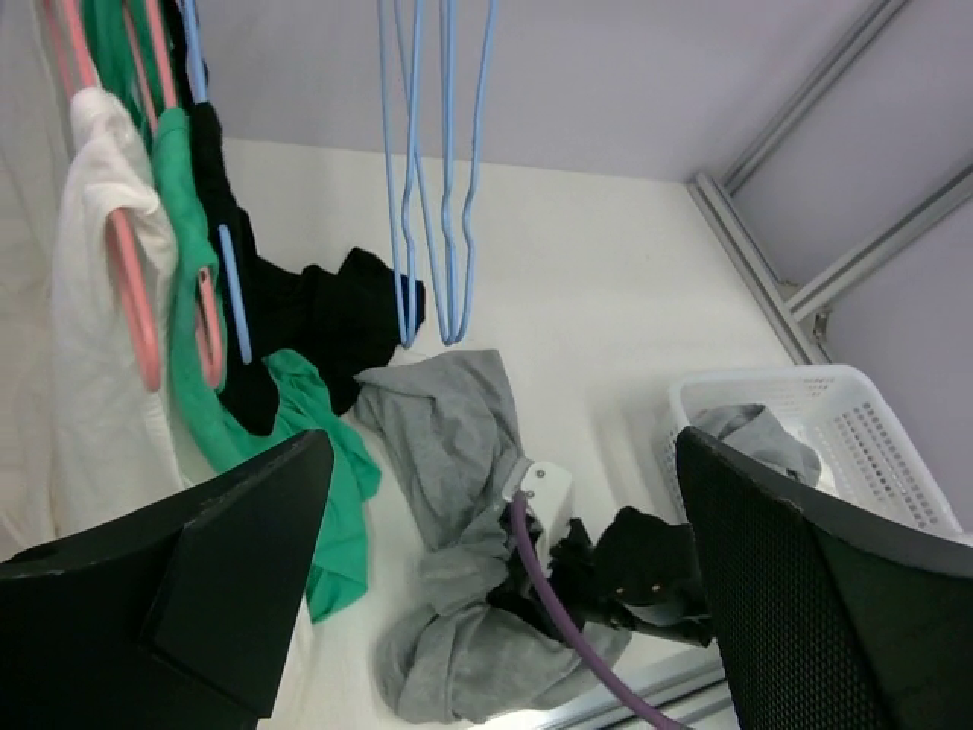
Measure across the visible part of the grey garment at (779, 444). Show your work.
True size ≈ 14.0 cm
Endpoints: (714, 408), (819, 466)
Apparent size = √((819 − 714)² + (466 − 408)²) = 120 px
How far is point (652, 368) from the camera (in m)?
0.796
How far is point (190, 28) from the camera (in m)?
0.291
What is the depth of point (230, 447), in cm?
35.4
